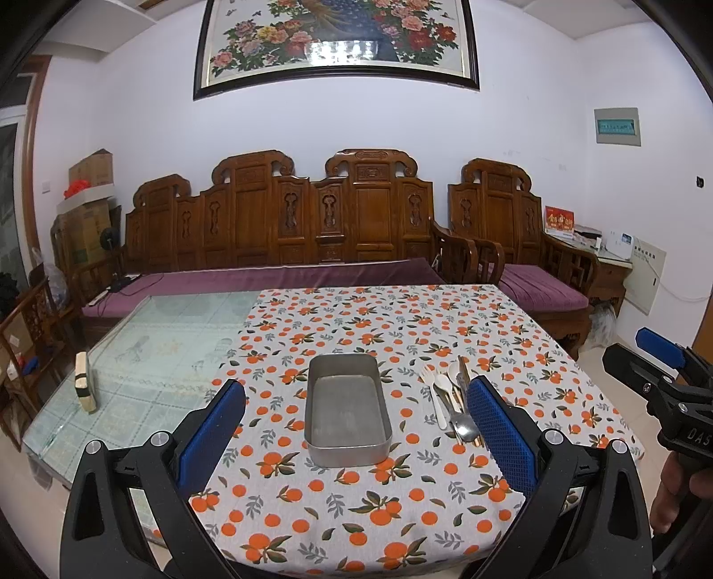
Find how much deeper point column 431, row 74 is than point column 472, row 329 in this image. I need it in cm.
50.1
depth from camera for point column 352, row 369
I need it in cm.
52.2
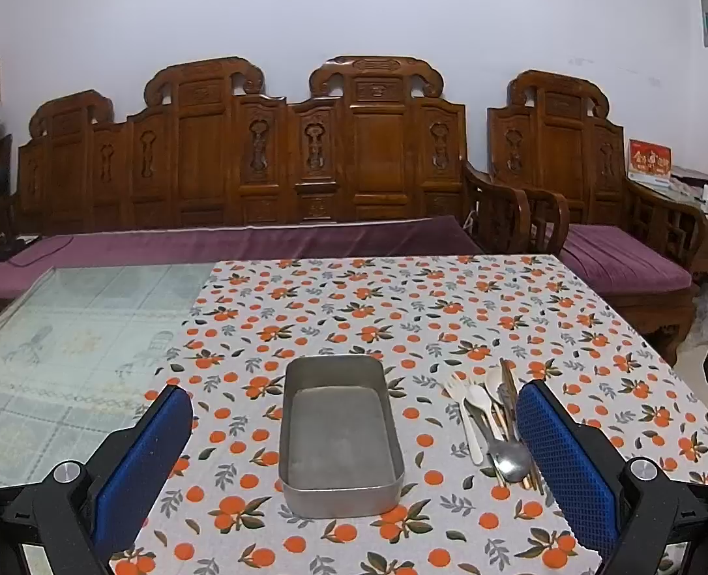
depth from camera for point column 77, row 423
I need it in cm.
44.5
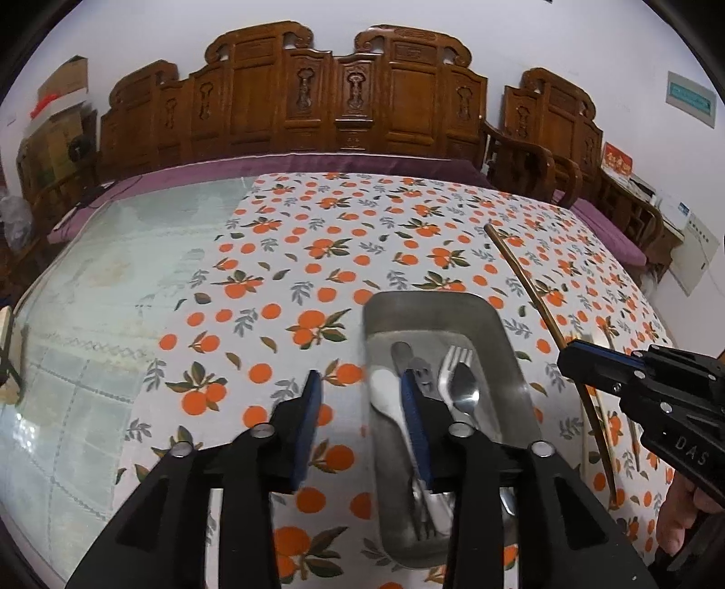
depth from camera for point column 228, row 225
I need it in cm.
39.9
